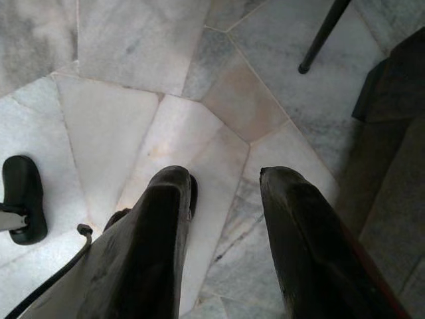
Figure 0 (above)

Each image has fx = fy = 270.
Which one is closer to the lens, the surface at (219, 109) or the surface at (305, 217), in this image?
The surface at (305, 217)
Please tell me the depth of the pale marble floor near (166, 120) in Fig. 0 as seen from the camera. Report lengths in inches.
Approx. 24.6 inches
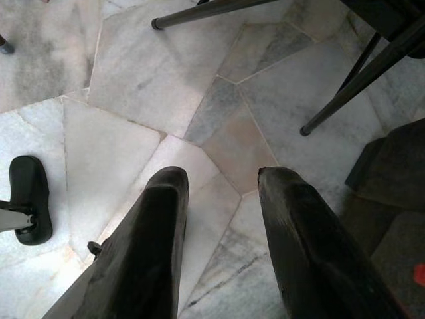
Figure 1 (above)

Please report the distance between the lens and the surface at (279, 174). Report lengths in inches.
Approx. 3.4 inches
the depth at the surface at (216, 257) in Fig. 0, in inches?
Approx. 25.5 inches
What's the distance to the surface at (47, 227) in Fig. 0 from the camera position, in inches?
Approx. 24.3 inches
